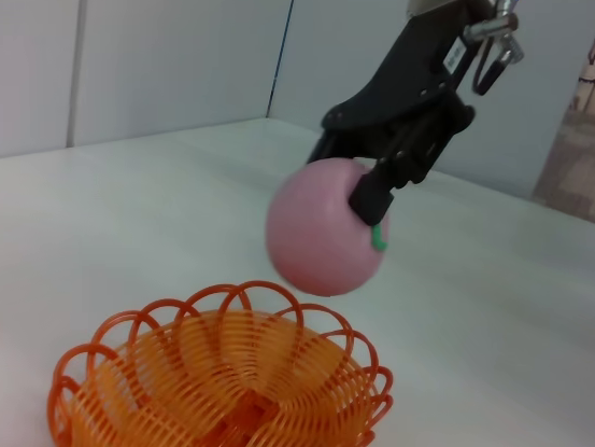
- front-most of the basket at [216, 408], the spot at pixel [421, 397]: the basket at [216, 408]
